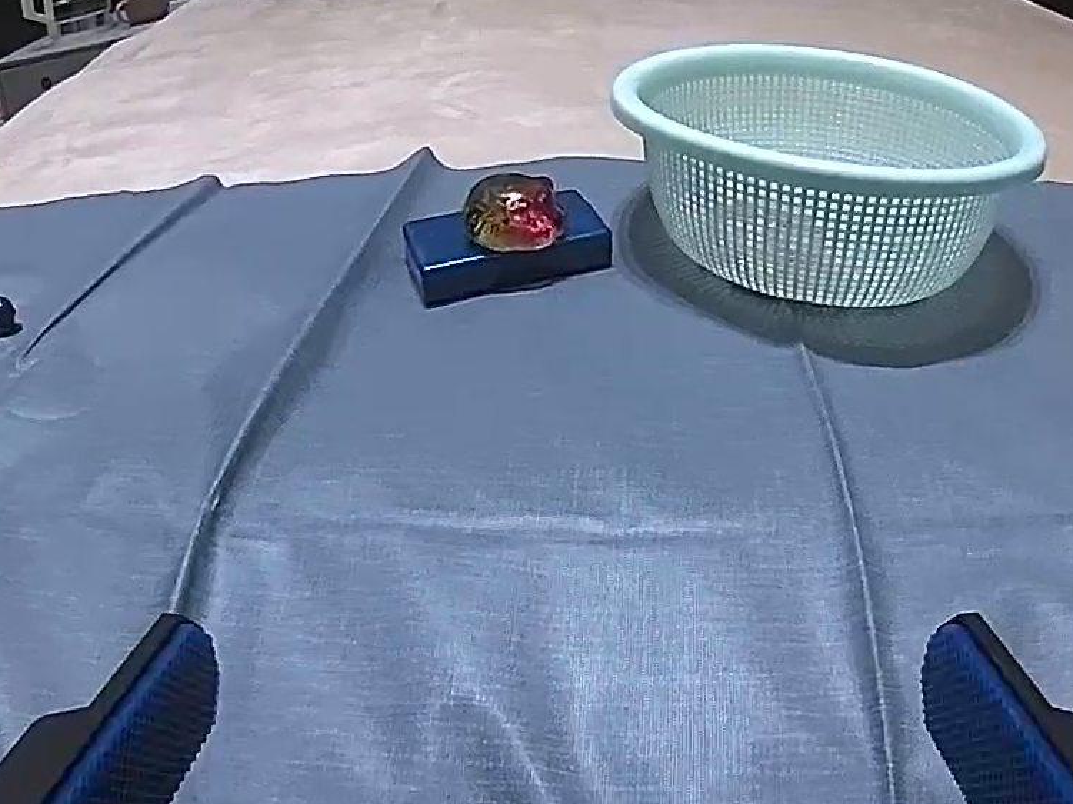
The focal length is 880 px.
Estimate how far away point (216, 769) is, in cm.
20.8
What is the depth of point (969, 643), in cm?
9.8
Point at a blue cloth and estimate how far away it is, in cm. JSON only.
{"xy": [569, 533], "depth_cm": 26.9}
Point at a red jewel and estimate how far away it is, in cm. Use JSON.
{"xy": [515, 207], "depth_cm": 38.8}
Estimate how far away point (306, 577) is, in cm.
25.5
